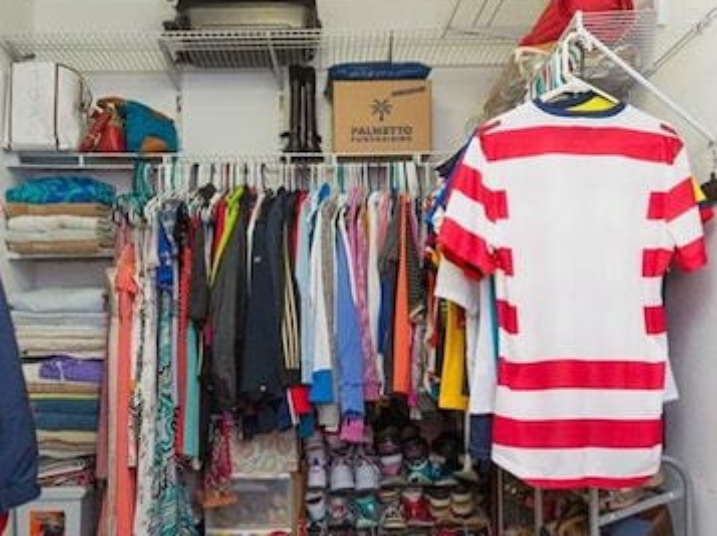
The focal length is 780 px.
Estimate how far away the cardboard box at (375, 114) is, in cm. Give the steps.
Edge pixels: (329, 119), (433, 119)
Physical size: about 38.1 cm
Apparent size = 433 - 329 = 104 px
Depth = focal length * physical size / apparent size = 780 * 38.1 / 104 = 285.8 cm
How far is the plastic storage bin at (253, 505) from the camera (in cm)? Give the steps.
Edge pixels: (205, 505), (302, 501)
Physical size: about 35.3 cm
Apparent size = sqrt((302 - 205)^2 + (505 - 501)^2) = 97 px
Depth = focal length * physical size / apparent size = 780 * 35.3 / 97 = 283.9 cm
